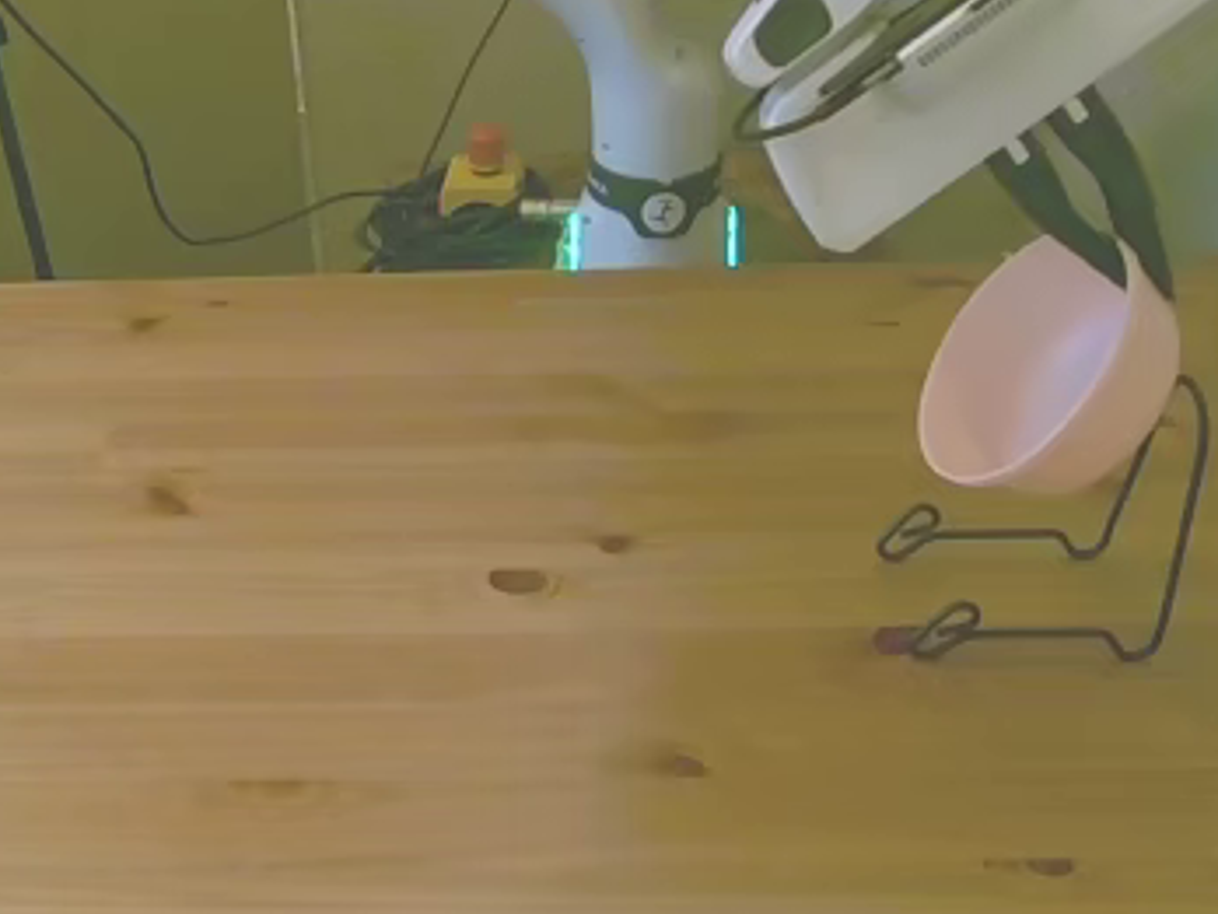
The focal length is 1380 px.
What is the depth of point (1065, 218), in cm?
57.4
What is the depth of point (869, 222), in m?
0.579
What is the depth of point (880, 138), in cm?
56.8
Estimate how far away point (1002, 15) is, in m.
0.550
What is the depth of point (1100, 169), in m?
0.566
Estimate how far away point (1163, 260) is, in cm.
57.3
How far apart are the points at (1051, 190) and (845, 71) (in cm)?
10.2
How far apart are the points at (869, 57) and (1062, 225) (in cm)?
11.0
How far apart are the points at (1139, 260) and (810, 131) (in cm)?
15.2
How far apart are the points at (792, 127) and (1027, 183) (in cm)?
10.1
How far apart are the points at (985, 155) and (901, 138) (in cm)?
3.7
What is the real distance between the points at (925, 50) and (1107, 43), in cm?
6.9
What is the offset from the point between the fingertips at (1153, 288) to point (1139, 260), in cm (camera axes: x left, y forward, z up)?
0.8, -0.4, 1.2
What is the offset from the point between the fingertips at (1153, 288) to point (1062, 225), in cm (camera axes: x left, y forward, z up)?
4.4, -1.3, 2.5
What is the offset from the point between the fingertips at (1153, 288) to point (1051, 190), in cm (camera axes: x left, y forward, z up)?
5.0, -1.7, 3.9
